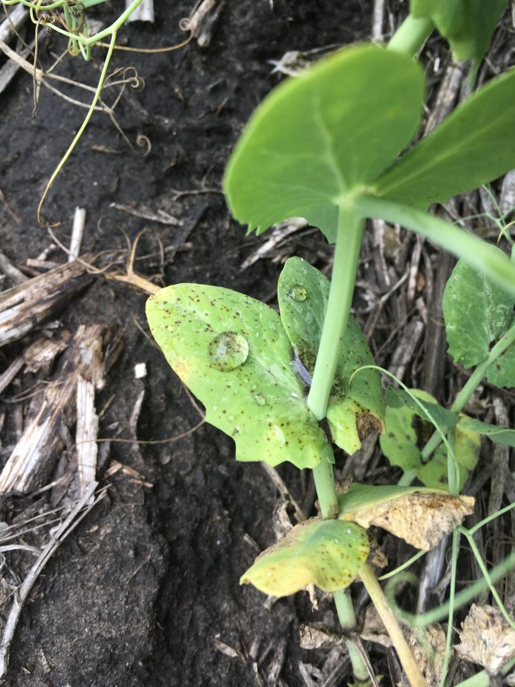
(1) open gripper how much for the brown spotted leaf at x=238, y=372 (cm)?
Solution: 1.9 centimetres.
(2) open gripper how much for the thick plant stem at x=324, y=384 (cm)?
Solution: 0.3 centimetres.
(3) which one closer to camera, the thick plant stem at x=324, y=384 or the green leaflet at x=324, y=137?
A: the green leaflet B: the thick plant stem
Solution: A
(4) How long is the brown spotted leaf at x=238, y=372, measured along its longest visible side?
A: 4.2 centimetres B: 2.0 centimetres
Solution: A
